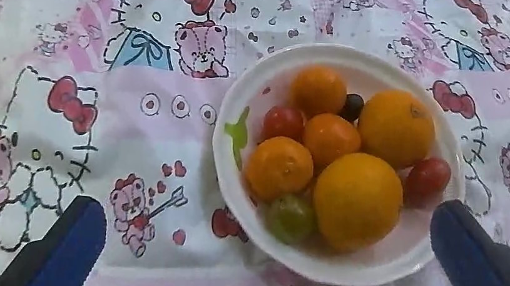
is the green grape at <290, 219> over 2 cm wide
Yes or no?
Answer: yes
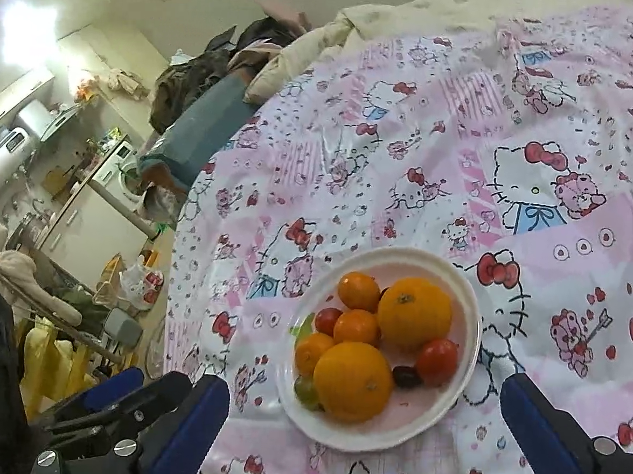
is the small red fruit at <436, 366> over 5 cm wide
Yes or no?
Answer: no
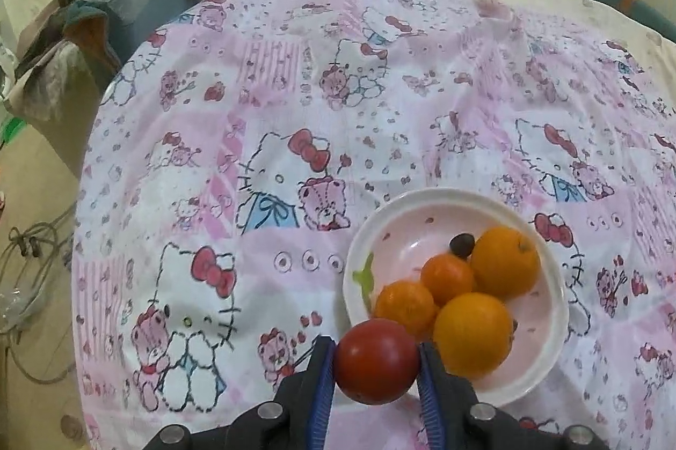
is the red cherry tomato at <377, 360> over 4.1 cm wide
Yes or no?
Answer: no
